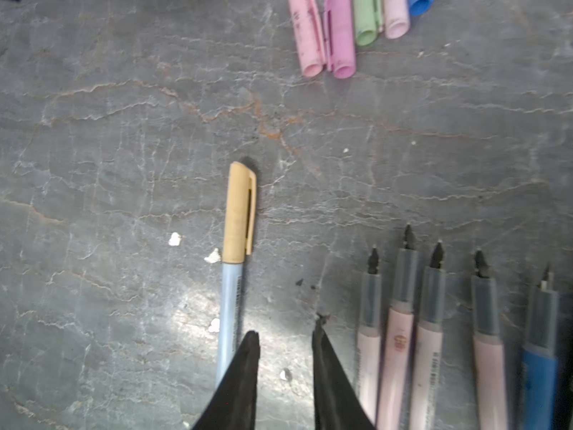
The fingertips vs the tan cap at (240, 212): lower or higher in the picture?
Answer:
lower
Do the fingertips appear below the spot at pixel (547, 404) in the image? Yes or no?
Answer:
no
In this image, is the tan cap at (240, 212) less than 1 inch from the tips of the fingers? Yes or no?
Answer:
no
